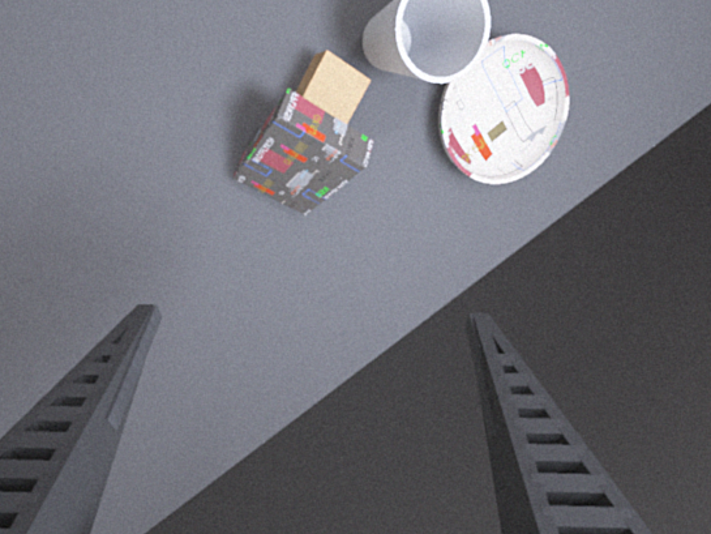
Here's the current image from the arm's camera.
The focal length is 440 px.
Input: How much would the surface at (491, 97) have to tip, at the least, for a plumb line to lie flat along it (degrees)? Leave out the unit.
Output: 90
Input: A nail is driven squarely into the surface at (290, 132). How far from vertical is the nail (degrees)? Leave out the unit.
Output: 50
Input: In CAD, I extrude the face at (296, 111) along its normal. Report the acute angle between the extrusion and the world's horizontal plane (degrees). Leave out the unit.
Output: 51
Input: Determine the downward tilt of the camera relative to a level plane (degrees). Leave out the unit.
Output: 63
